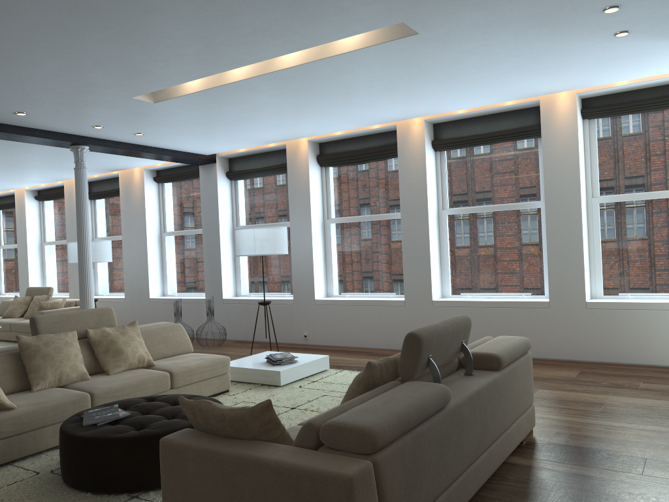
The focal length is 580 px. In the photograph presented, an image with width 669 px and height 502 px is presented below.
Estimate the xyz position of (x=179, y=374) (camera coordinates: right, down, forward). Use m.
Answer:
(-1.40, 1.11, 5.21)

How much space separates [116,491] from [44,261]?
10.8 m

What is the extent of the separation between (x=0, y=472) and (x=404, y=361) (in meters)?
2.84

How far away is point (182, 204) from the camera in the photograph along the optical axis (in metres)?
10.4

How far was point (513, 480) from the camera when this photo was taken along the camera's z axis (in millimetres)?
3368

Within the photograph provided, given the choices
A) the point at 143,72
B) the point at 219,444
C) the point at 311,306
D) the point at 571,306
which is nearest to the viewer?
the point at 219,444

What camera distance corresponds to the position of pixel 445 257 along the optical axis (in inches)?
303

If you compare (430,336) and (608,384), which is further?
(608,384)

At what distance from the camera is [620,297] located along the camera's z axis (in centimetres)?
657

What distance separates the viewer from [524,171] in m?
7.16

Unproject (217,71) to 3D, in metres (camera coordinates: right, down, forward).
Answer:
(-1.03, -1.57, 5.09)

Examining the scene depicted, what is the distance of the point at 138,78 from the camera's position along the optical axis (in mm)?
5187

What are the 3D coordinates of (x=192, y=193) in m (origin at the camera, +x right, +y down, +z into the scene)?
(-2.52, -1.02, 10.29)

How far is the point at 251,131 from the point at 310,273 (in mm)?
2213

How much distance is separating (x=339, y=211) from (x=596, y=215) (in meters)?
3.54

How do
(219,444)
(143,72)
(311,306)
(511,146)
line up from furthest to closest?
(311,306) > (511,146) > (143,72) > (219,444)

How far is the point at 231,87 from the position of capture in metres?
5.58

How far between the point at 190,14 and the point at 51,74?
184 centimetres

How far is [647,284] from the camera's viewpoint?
6.43m

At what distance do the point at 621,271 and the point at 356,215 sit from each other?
3.58 meters

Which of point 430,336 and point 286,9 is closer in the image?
point 430,336

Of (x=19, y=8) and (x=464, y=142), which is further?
(x=464, y=142)

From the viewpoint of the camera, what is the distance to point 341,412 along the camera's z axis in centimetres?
252
